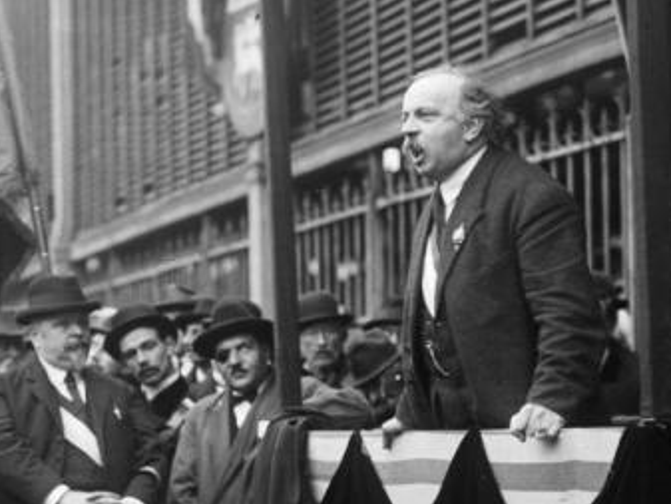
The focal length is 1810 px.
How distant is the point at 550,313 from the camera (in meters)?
5.38

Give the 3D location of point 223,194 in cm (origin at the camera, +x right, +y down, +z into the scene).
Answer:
(-92, -47, 1486)

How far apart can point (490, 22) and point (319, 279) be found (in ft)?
9.19

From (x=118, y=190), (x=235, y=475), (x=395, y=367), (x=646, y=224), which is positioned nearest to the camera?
(x=646, y=224)

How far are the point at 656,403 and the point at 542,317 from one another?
0.49 m

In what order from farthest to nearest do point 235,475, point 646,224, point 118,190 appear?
point 118,190 > point 235,475 > point 646,224

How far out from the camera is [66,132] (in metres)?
19.4

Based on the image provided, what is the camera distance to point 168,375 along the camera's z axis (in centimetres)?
853

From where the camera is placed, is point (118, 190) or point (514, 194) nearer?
point (514, 194)

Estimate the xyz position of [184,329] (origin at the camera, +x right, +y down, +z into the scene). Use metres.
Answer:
(-0.87, 0.45, 10.37)

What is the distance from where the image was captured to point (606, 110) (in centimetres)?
903

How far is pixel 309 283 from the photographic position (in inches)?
514

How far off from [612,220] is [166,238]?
24.6ft

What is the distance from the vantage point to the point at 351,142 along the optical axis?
1226 cm

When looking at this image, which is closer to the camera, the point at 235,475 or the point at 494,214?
the point at 494,214

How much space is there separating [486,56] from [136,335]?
321 centimetres

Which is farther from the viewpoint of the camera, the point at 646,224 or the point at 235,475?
the point at 235,475

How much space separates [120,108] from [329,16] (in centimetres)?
487

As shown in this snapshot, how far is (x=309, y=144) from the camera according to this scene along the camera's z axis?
1311cm

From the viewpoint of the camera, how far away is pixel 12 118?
27.0ft

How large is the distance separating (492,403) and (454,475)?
0.86ft

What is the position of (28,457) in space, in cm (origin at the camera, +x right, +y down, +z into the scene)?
(-118, 79, 692)

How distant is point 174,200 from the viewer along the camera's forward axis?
16290 mm
